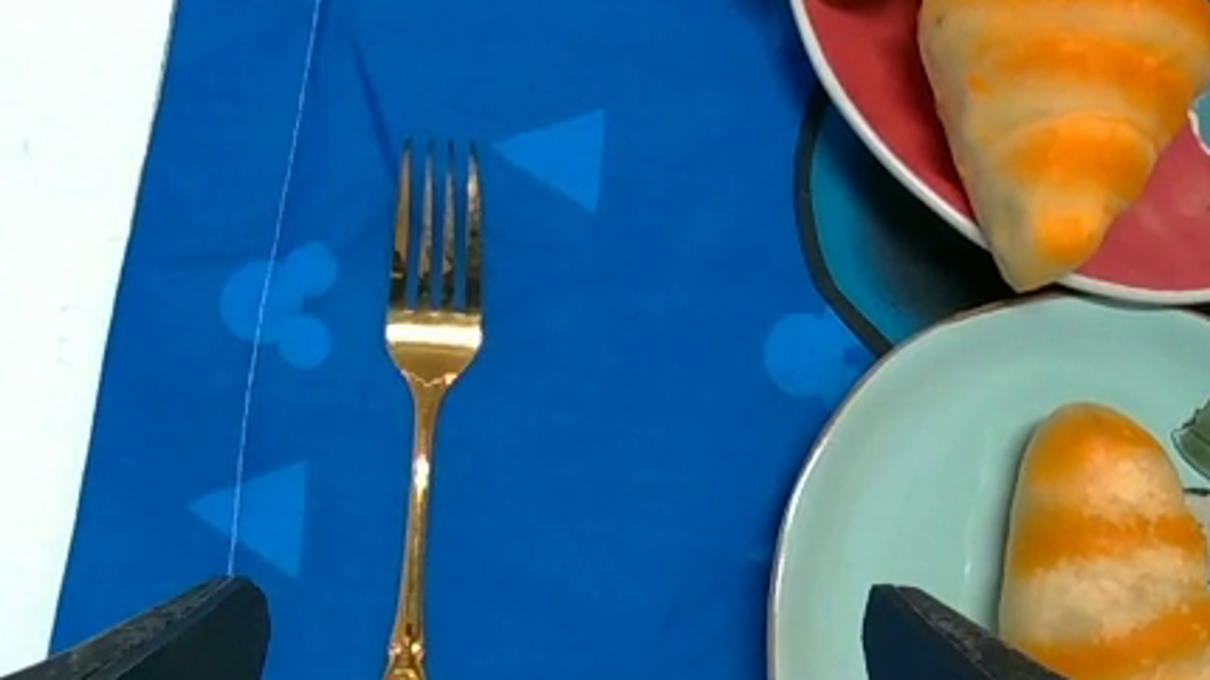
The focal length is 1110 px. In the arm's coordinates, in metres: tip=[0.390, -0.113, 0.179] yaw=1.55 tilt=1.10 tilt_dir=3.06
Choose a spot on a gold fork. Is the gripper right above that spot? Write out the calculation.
Gold fork: at (435, 317)
Spot straight below the gripper: (507, 665)
Error right in the picture ≈ -0.023 m
Error up in the picture ≈ 0.098 m
Picture right, in the arm's axes = (cos(yaw), sin(yaw)) = (cos(1.55), sin(1.55)) = (0.021, 1.000)
Picture up, in the arm's axes = (-sin(yaw), cos(yaw)) = (-1.000, 0.021)
Move = error right × picture right + error up × picture up = -0.023 × (0.021, 1.000) + 0.098 × (-1.000, 0.021) = (-0.098, -0.021) m
Goal = tip + move = (0.390, -0.113) + (-0.098, -0.021) = (0.292, -0.134) m
Length of the move = √((-0.098)² + (-0.021)²) = 0.100 m
Lined up (within 0.02 m)? 0.100 ≥ 0.02, so no
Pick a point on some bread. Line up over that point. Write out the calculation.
Bread: at (1067, 40)
Spot straight below the gripper: (507, 665)
Error right in the picture ≈ 0.141 m
Error up in the picture ≈ 0.160 m
Picture right, in the arm's axes = (cos(yaw), sin(yaw)) = (cos(1.55), sin(1.55)) = (0.021, 1.000)
Picture up, in the arm's axes = (-sin(yaw), cos(yaw)) = (-1.000, 0.021)
Move = error right × picture right + error up × picture up = 0.141 × (0.021, 1.000) + 0.160 × (-1.000, 0.021) = (-0.157, 0.144) m
Goal = tip + move = (0.390, -0.113) + (-0.157, 0.144) = (0.233, 0.031) m
Length of the move = √((-0.157)² + 0.144²) = 0.213 m
Already lined up (within 0.02 m)? 0.213 ≥ 0.02, so no
